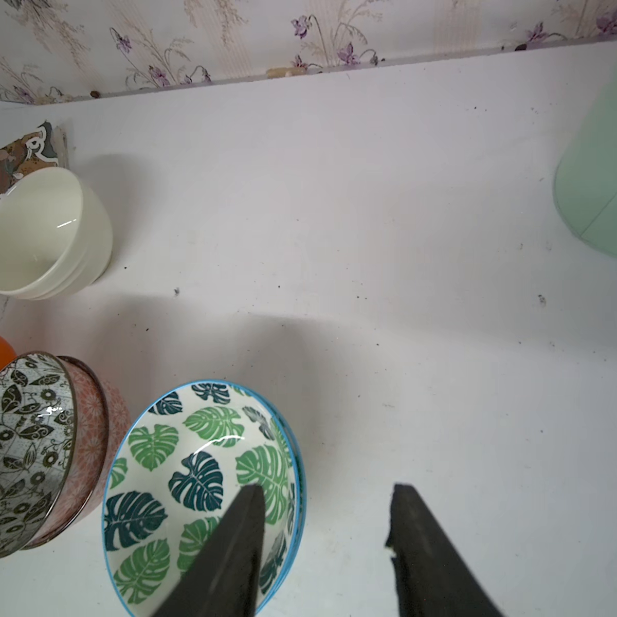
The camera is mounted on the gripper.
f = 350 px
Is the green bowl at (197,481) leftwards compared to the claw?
yes
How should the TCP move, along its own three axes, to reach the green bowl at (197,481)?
left by 8.6 cm; down by 11.8 cm; forward by 9.9 cm
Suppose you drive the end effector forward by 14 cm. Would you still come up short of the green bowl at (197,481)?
no
